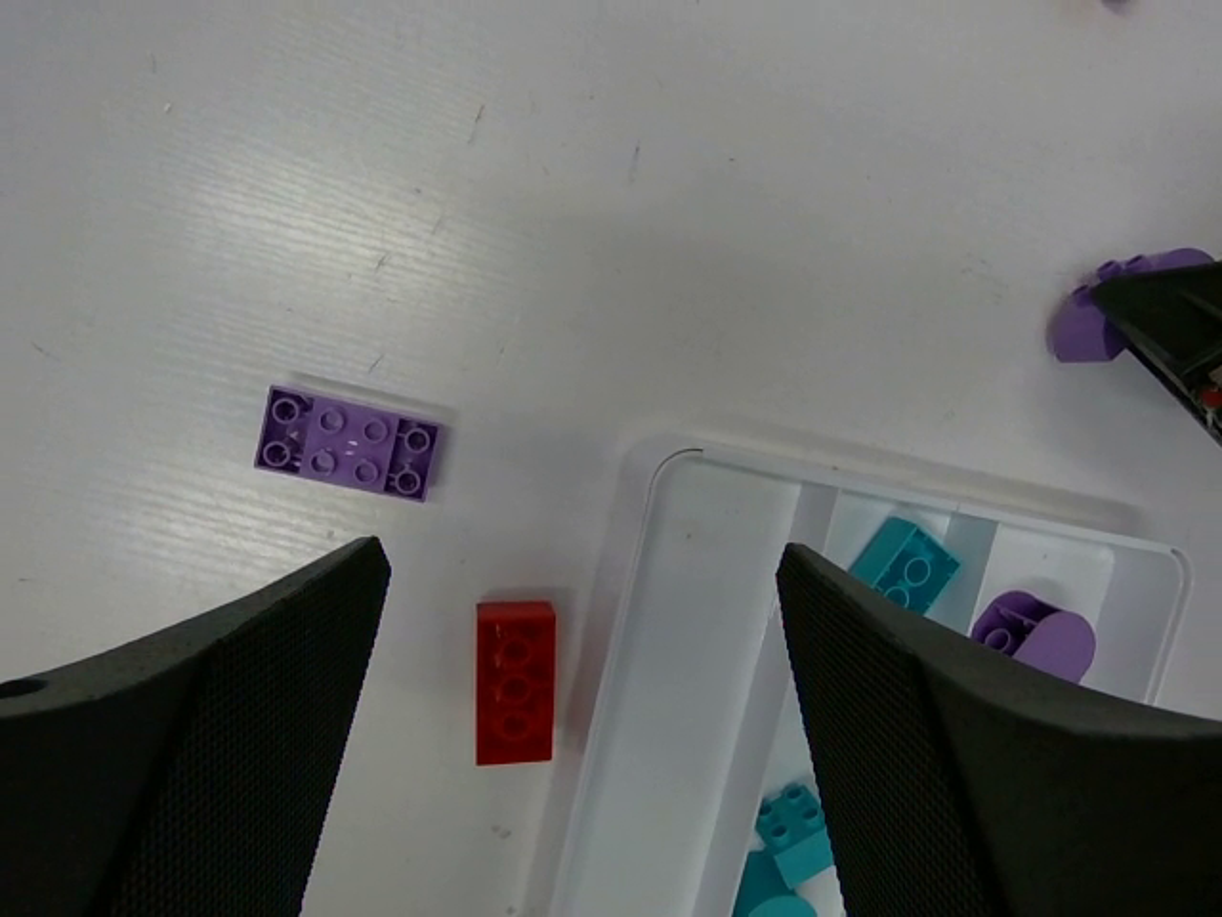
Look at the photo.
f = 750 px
The real width of the red lego @ column 512, row 681 is roughly 3.3 cm.
Measured across, the purple lego @ column 348, row 440 comes to 3.1 cm.
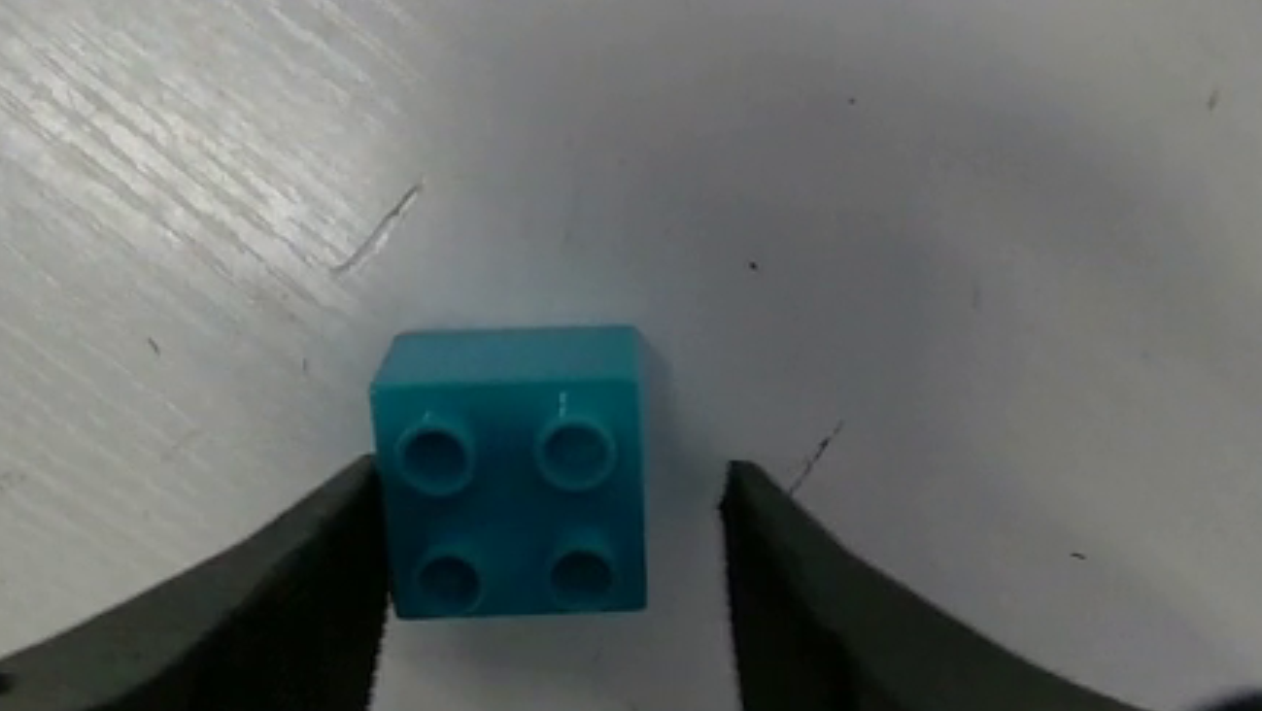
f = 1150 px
The real width of the teal brick is roughly 3.0 cm.
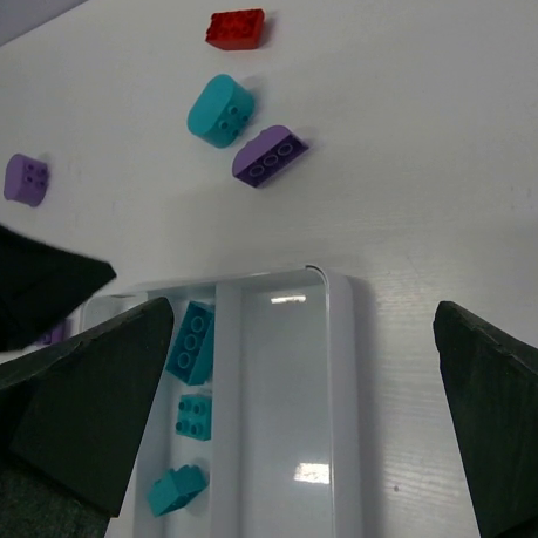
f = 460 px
The real width of the red brick @ column 236, row 28 is roughly 3.7 cm.
